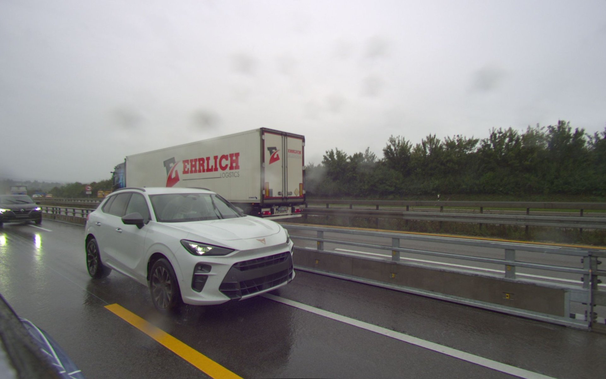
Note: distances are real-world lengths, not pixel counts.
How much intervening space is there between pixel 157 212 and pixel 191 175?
9060 mm

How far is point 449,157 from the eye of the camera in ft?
117

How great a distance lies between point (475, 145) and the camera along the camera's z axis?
3525 cm

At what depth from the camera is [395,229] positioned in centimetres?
1291

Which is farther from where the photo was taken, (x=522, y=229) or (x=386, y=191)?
(x=386, y=191)

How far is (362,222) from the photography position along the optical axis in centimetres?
1392

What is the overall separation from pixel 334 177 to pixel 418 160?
2789 cm

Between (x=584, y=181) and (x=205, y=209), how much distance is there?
3484 cm

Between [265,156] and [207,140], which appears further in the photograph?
[207,140]

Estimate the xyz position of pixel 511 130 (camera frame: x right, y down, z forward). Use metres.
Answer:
(21.89, -5.81, 32.31)

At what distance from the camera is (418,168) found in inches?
1516

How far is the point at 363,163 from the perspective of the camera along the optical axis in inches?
1771

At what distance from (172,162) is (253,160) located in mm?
6655

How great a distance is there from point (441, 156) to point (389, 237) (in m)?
30.5

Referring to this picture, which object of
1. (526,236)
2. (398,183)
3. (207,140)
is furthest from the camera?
(398,183)

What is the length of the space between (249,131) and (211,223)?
324 inches

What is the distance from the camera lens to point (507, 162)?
33917mm

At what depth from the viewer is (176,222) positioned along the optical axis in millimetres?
4698

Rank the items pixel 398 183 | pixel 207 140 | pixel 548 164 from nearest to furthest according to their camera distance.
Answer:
pixel 207 140
pixel 548 164
pixel 398 183

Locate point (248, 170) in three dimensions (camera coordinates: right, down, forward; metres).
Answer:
(-2.02, -0.70, 12.73)

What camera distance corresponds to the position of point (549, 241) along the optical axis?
373 inches

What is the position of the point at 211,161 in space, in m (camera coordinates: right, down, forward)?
(-4.00, -1.21, 14.50)
